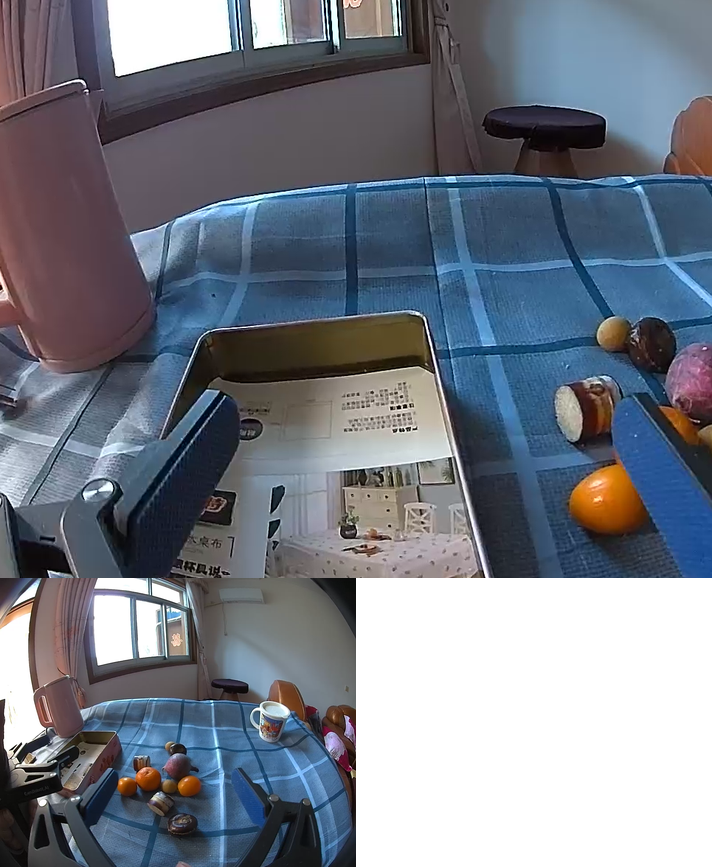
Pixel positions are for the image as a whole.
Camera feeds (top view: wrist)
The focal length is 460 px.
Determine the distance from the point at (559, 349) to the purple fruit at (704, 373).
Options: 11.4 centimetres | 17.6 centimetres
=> 11.4 centimetres
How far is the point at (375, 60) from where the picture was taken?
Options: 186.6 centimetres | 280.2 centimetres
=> 186.6 centimetres
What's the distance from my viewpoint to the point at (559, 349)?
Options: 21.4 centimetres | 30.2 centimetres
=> 30.2 centimetres
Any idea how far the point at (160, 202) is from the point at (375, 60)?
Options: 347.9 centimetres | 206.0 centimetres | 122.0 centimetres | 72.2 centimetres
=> 122.0 centimetres
